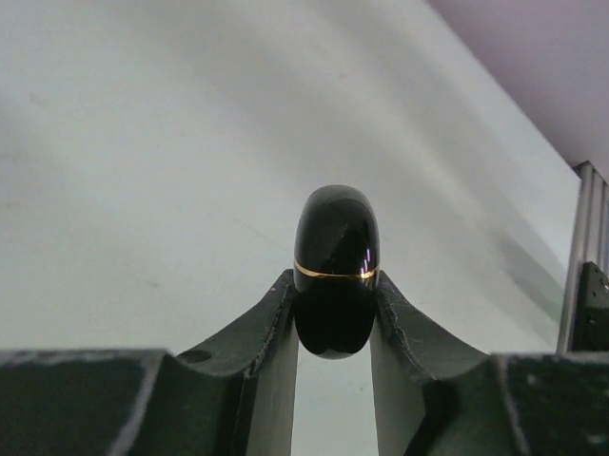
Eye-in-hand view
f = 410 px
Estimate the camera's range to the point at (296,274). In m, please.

0.109 m.

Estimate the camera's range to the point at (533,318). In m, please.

0.407 m.

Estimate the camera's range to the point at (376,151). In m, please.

0.381 m.

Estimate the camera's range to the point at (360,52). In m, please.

0.425 m.

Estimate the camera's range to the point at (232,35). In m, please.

0.347 m.

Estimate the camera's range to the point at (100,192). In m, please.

0.250 m.

